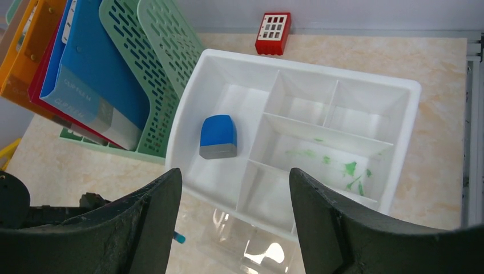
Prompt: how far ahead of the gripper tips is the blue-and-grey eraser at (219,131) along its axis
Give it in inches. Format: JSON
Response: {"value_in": 4.8}

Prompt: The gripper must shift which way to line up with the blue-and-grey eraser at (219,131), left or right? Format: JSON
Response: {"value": "left"}

